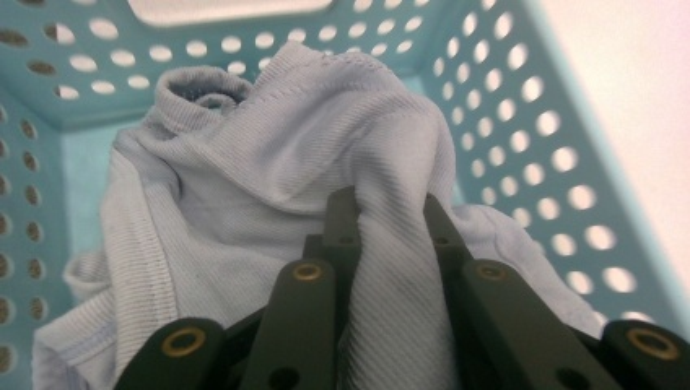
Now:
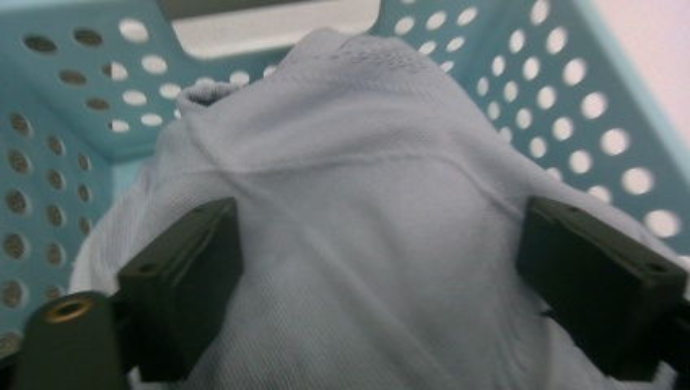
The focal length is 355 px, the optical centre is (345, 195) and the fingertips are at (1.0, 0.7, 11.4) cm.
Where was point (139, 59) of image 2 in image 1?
[86, 22]
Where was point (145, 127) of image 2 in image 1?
[96, 95]
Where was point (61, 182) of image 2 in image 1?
[2, 149]
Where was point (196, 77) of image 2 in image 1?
[149, 44]
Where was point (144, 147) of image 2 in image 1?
[96, 115]
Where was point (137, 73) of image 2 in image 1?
[85, 37]
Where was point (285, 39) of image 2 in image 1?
[246, 9]
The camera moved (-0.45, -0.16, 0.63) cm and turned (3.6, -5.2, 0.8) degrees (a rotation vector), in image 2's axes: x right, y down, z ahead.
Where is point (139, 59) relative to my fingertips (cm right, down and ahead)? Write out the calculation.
Match in image 1: (86, 22)
Lens distortion: small
With the camera's turn undone = (86, 22) rotated by (-3.6, 5.2, -0.8) degrees = (136, 61)
Shift in x = 136 − 139 = -3 px, too small to triangulate
Estimated depth ≈ 13.3 cm
Right of the camera = (x − centre x) × depth / focal length = (139 − 345) × 13.3 / 355 = -7.7 cm
Down from the camera = (y − centre y) × depth / focal length = (59 − 195) × 13.3 / 355 = -5.1 cm
Offset = (right, down, depth) − fingertips = (-7.7, -5.1, 13.3) − (1.0, 0.7, 11.4) = (-8.7, -5.8, 1.9) cm
Would closing now pinch that exact spot? no
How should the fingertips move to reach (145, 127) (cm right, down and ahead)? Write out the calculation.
Match in image 1: (96, 95)
Lens distortion: small
With the camera's turn undone = (96, 95) rotated by (-3.6, 5.2, -0.8) degrees = (143, 127)
Shift in x = 143 − 145 = -2 px, too small to triangulate
Estimated depth ≈ 16.4 cm
Right of the camera = (x − centre x) × depth / focal length = (145 − 345) × 16.4 / 355 = -9.2 cm
Down from the camera = (y − centre y) × depth / focal length = (127 − 195) × 16.4 / 355 = -3.1 cm
Offset = (right, down, depth) − fingertips = (-9.2, -3.1, 16.4) − (1.0, 0.7, 11.4) = (-10.2, -3.8, 5.0) cm
Would closing now pinch that exact spot? no
